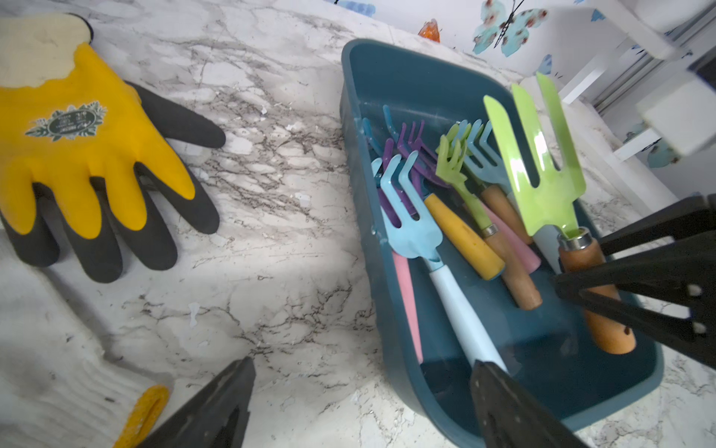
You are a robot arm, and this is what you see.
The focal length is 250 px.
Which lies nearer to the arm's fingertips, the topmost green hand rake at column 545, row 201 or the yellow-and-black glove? the topmost green hand rake
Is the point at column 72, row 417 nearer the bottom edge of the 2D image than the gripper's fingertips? yes
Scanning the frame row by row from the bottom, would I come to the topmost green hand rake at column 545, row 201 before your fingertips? no
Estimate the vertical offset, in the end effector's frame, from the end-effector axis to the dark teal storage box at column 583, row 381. down by 10.9 centimetres
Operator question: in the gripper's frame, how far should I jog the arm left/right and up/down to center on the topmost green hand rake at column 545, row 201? right by 12.0 centimetres; up by 2.9 centimetres
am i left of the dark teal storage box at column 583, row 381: yes
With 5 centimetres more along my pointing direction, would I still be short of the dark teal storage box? yes
